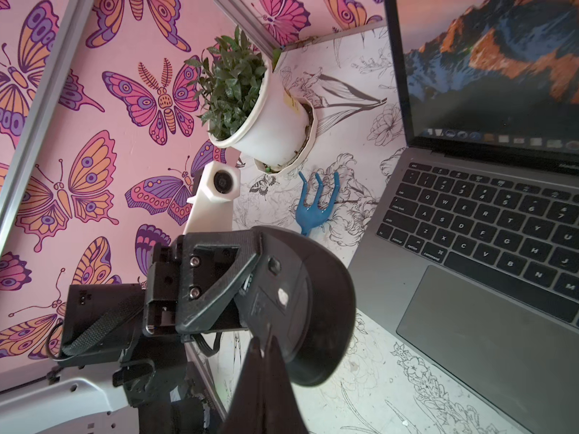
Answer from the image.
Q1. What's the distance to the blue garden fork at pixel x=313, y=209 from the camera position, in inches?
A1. about 16.8 inches

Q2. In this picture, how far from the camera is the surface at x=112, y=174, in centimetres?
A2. about 50.8 centimetres

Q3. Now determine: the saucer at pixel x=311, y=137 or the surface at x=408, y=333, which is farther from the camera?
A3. the saucer at pixel x=311, y=137

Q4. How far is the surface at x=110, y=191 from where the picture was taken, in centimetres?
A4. about 51.6 centimetres

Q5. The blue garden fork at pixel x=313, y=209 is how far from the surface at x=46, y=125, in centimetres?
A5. about 50.6 centimetres

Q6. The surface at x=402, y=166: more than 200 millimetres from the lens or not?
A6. yes

